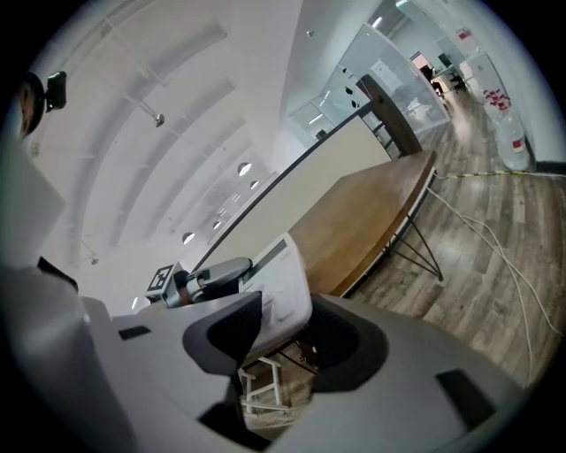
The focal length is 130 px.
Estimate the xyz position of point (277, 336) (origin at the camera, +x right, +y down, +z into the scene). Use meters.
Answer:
(-0.005, 0.075, 0.076)

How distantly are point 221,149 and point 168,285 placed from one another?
15.991 feet

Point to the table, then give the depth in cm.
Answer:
[370, 220], 31.3 cm

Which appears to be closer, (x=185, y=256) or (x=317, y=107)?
(x=317, y=107)

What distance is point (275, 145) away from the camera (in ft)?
13.411

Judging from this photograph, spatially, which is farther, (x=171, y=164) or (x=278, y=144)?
(x=278, y=144)

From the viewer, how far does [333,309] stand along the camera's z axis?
0.225ft

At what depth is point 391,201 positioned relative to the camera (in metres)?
0.295

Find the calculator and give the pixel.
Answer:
[279,292]

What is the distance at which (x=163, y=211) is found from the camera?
11.595ft

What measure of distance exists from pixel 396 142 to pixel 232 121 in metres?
4.215

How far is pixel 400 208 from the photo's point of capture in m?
0.254

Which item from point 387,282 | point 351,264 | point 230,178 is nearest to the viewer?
point 351,264

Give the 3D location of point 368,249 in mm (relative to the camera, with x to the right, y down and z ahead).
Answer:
(181, 49, 257)

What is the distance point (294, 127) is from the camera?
326.0 cm

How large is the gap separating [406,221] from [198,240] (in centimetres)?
655.4

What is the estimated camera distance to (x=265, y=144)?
4.371 m

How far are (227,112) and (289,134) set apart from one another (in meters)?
1.865

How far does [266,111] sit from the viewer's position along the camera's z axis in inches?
99.77
